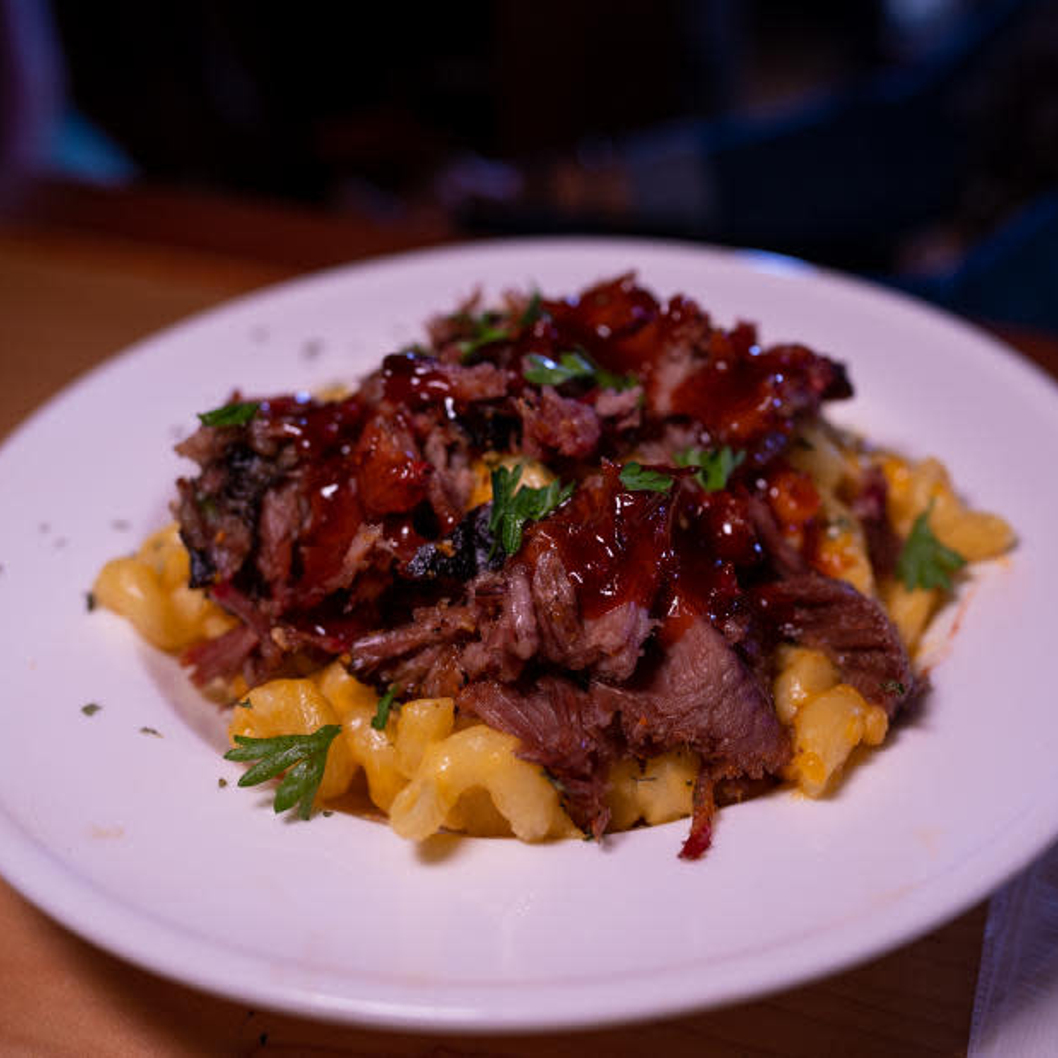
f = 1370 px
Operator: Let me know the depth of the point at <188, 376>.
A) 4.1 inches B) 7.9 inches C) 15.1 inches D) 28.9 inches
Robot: C
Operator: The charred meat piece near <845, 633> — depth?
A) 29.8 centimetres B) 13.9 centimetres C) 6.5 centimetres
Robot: A
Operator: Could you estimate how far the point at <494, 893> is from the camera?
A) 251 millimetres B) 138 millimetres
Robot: A
